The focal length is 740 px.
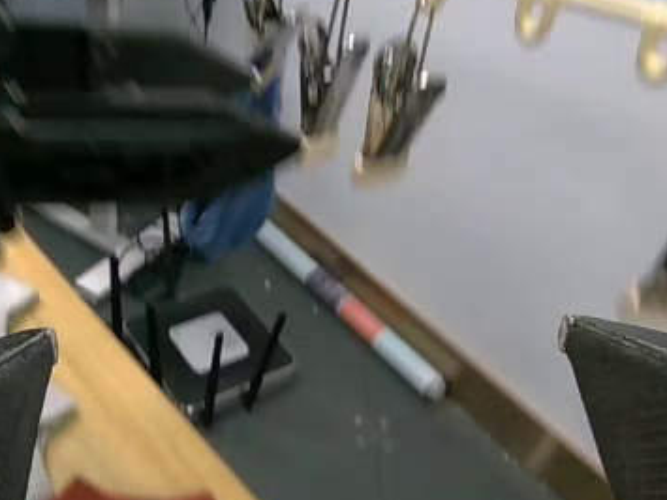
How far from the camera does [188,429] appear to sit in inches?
14.32

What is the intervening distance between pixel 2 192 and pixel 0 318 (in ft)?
0.84

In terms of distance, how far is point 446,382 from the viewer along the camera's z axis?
127.2 cm

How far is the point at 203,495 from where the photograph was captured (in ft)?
1.09

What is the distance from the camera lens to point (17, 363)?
90 mm

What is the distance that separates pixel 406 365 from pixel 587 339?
3.811ft

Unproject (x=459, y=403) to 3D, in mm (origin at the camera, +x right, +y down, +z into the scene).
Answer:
(209, 260, 1264)

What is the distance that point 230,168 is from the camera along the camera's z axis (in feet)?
0.55

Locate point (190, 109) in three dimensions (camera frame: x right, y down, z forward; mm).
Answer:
(-32, -31, 159)

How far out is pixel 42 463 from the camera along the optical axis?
0.33 m

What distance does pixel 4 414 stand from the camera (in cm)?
8.2

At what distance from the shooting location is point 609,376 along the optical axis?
99mm

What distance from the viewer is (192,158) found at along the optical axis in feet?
0.52

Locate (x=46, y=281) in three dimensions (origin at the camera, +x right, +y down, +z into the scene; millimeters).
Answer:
(-173, 19, 424)

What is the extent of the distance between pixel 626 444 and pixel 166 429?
0.30 meters

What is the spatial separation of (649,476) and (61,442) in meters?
0.31
